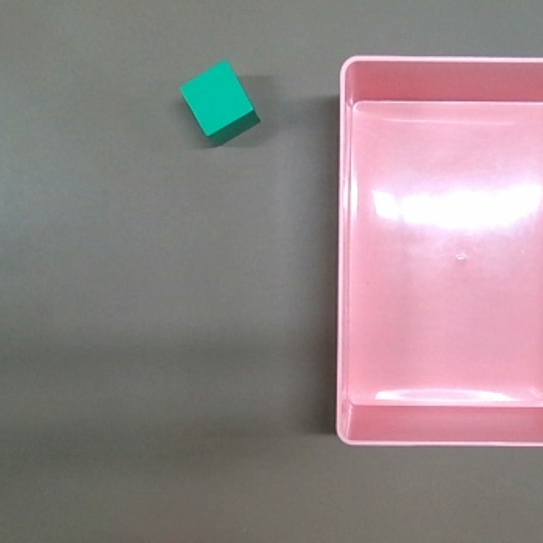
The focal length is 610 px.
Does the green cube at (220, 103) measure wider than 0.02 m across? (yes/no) yes
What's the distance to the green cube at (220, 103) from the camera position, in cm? 53.1
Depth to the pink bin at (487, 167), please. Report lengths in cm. 58.3
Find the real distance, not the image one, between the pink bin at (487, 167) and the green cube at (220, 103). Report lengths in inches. 10.1
